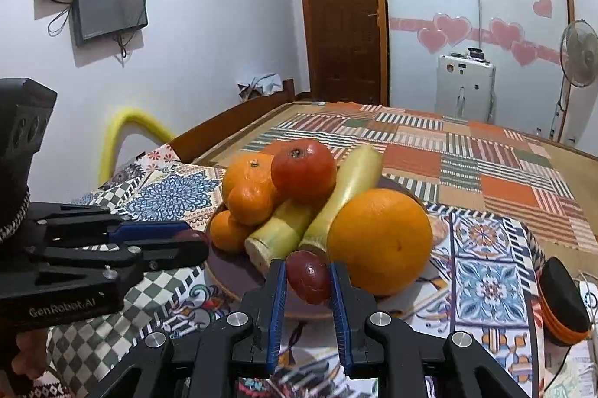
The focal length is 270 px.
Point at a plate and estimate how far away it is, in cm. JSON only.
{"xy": [229, 271], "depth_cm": 19.2}
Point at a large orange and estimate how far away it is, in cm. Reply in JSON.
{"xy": [381, 234], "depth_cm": 13.4}
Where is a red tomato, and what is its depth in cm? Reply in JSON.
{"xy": [303, 169], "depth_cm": 18.3}
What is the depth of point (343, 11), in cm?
211.0
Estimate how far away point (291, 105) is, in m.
1.317
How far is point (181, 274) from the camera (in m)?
0.214
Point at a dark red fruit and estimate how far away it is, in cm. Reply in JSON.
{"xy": [306, 271], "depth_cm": 11.0}
